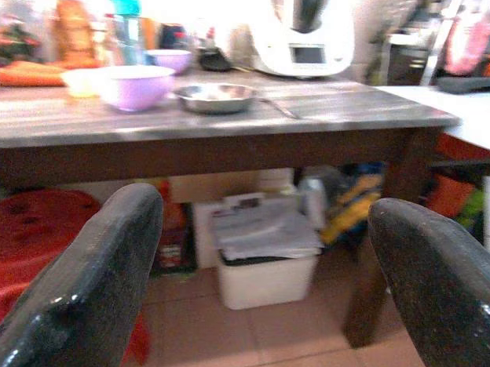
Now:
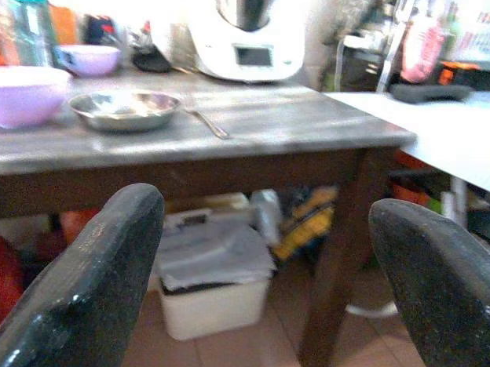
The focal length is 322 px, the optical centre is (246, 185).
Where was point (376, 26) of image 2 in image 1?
[422, 24]
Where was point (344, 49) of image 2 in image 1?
[391, 46]
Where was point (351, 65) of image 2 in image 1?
[396, 61]
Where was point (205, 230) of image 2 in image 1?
[258, 212]
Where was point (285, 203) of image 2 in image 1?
[330, 192]
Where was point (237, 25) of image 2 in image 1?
[293, 27]
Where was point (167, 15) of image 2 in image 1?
[229, 20]
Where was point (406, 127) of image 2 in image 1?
[451, 112]
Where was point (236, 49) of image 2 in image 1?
[292, 48]
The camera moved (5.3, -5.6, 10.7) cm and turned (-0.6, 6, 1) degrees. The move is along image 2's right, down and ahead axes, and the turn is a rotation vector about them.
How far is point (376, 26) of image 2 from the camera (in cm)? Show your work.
Match in image 1: (422, 24)
Lens distortion: small
Without the rotation = (422, 24) rotated by (0.6, -6, -1) degrees = (379, 25)
Parallax in x = 379 - 376 = 3 px, too small to triangulate
Estimated depth ≈ 89.5 cm
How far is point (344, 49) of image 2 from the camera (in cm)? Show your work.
Match in image 1: (391, 46)
Lens distortion: small
Without the rotation = (391, 46) rotated by (0.6, -6, -1) degrees = (350, 45)
Parallax in x = 350 - 344 = 6 px, too small to triangulate
Estimated depth ≈ 92.5 cm
